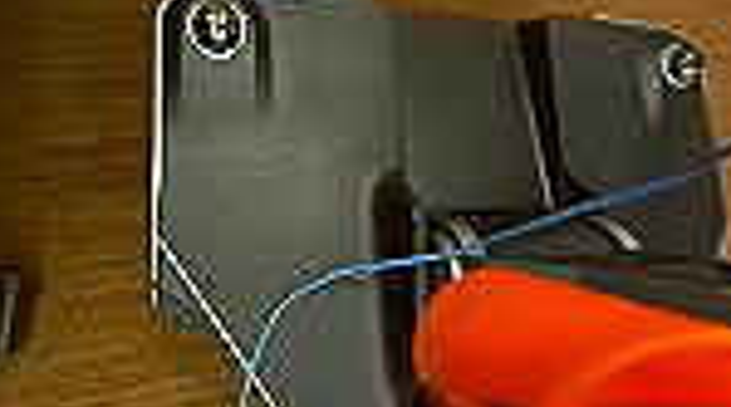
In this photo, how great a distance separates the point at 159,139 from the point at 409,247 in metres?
0.242

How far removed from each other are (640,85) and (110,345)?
765 mm

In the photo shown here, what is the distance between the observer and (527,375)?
0.358 feet

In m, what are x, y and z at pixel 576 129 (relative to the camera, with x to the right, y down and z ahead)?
(0.239, -0.083, 0.514)

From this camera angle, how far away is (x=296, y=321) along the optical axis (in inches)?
15.35

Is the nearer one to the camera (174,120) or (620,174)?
(174,120)

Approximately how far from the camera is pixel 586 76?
0.529 meters

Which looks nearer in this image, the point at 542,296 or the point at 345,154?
the point at 542,296

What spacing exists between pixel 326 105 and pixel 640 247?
12.03 inches

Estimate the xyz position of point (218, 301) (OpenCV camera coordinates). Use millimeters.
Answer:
(-127, 85, 378)

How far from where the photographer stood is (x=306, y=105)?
1.419ft

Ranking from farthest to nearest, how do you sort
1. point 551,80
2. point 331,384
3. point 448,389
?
point 551,80 → point 331,384 → point 448,389

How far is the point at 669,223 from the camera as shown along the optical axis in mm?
534

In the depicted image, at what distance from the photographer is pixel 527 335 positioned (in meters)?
0.119

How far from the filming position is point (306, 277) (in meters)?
0.399

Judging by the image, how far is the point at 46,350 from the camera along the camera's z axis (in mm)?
598

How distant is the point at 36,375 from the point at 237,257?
0.449 metres

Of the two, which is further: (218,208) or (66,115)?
(66,115)

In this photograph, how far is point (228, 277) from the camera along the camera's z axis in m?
0.384

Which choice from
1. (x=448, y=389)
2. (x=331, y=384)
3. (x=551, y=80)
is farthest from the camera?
(x=551, y=80)

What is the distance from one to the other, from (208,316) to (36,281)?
0.360m

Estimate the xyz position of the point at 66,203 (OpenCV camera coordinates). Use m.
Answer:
(-0.380, 0.000, 0.554)

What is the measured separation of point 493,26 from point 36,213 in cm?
61.8
